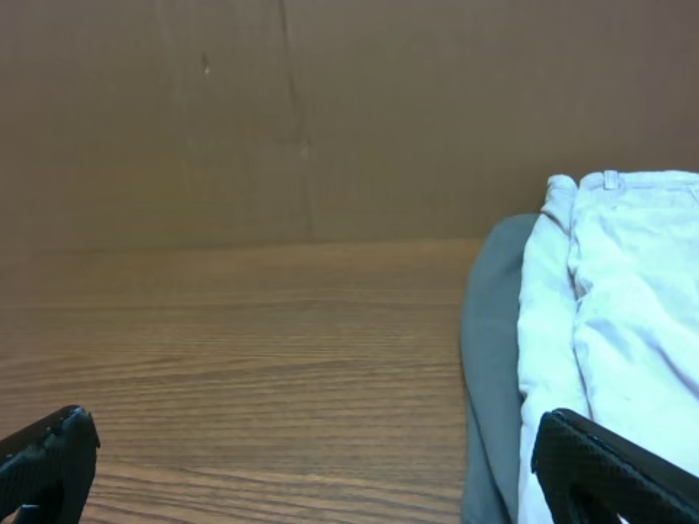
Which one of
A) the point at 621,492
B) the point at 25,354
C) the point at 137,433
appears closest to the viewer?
the point at 621,492

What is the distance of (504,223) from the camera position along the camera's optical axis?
0.578 metres

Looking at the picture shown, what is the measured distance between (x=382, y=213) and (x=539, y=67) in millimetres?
240

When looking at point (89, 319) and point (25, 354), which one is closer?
point (25, 354)

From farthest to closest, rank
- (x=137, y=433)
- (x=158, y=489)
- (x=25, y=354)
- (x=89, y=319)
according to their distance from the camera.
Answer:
(x=89, y=319), (x=25, y=354), (x=137, y=433), (x=158, y=489)

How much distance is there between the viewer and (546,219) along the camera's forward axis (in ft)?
1.625

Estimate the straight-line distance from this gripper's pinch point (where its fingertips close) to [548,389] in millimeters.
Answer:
239

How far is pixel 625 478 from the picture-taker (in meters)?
0.072

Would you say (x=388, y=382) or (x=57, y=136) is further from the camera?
(x=57, y=136)

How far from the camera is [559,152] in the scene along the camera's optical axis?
1.869 ft

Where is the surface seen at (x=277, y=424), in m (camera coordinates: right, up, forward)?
(-0.054, -0.120, 0.347)

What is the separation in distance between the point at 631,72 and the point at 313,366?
46.0cm

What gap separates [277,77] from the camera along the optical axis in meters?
0.544

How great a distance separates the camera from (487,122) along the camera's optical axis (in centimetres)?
55.8

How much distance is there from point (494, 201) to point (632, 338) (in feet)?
1.050

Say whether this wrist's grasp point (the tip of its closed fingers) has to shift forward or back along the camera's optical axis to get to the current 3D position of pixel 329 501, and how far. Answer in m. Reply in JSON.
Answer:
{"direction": "forward", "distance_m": 0.193}

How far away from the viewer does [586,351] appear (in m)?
0.316

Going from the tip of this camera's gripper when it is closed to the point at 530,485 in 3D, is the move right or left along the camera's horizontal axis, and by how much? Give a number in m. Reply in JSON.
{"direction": "right", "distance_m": 0.096}

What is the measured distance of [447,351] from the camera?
1.356ft

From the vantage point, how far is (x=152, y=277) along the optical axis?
0.583 metres

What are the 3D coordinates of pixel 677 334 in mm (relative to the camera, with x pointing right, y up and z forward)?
(199, -44, 300)

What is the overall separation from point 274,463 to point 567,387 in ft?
0.632

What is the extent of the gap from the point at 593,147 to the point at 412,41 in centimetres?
24.3

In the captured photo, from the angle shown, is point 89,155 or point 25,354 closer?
point 25,354

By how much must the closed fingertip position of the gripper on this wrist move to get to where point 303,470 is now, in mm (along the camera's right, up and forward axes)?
(-23, -103, 214)

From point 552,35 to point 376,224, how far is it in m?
0.286

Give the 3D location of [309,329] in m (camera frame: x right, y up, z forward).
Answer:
(-0.039, -0.065, 0.456)
